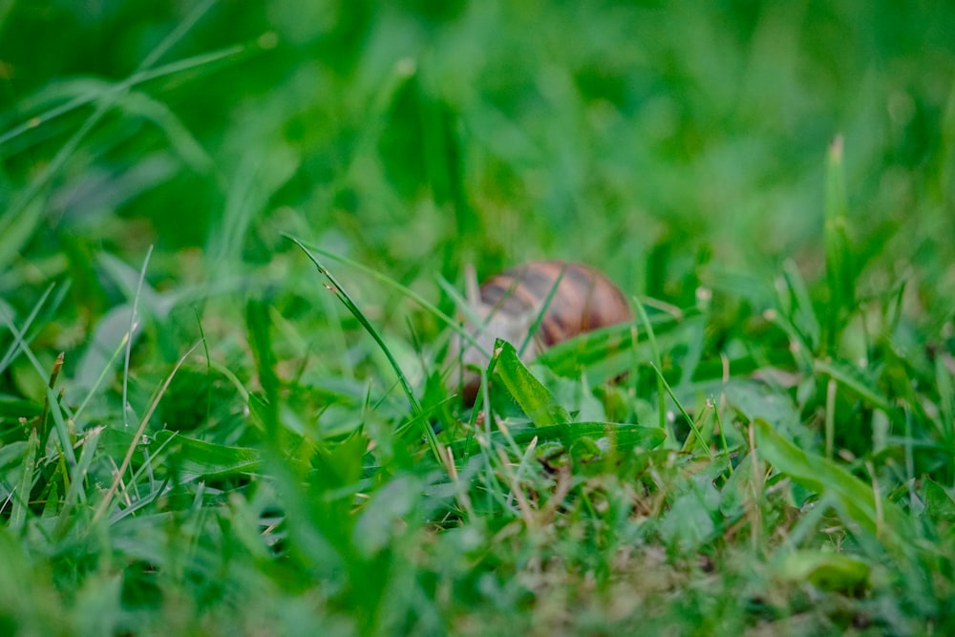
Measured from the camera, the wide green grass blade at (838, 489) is 193 mm away.
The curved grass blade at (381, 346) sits 208 mm from the camera.
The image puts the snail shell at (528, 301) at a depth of 248 mm.
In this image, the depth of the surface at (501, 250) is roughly 292 mm.
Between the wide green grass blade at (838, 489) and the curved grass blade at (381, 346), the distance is 76 mm.
